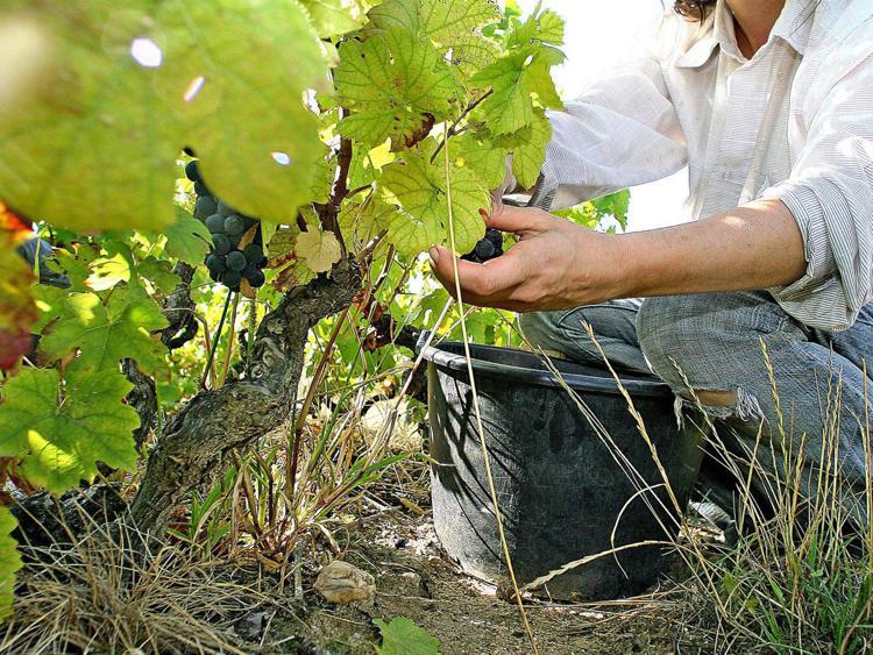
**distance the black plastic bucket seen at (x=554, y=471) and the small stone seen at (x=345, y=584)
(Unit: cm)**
about 32.9 centimetres

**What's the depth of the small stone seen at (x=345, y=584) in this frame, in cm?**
about 145.1 centimetres

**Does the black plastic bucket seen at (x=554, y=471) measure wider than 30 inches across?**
no

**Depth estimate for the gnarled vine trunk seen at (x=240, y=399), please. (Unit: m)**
about 1.298 metres

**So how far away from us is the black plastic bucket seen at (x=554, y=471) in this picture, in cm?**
about 159.6 centimetres

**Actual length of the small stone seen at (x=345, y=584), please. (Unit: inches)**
about 2.9 inches

